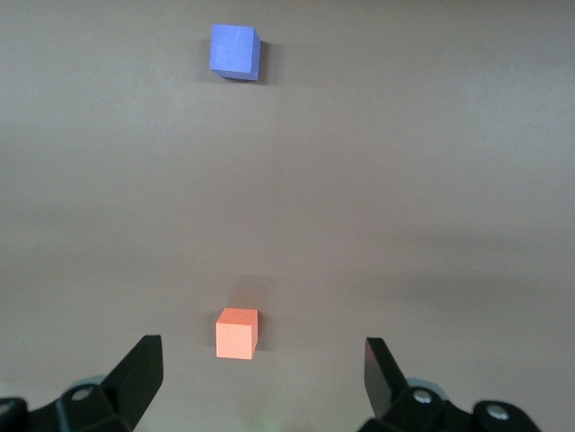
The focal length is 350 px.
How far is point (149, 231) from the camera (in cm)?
61.2
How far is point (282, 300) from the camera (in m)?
0.621
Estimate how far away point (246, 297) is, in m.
0.625
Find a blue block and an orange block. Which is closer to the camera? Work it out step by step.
Blue block: at (236, 44), depth ≈ 48.1 cm
Orange block: at (236, 326), depth ≈ 57.6 cm
Compare the depths: 48.1 < 57.6
Closer: blue block
